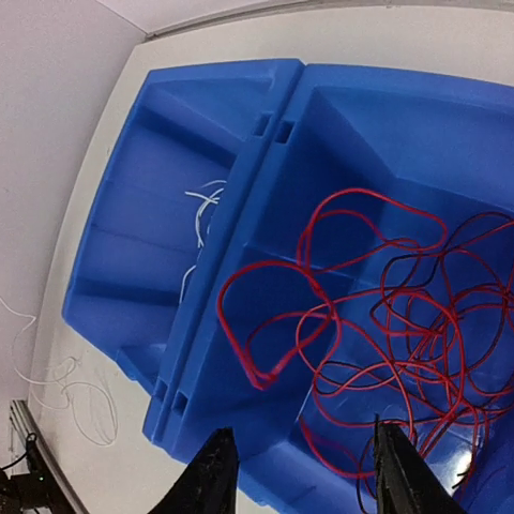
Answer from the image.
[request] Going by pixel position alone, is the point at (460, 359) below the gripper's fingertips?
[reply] No.
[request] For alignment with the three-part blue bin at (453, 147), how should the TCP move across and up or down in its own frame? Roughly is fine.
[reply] 7cm right and 6cm up.
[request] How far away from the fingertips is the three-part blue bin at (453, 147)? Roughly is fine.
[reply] 14cm.
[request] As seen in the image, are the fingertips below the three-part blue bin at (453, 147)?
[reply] Yes.
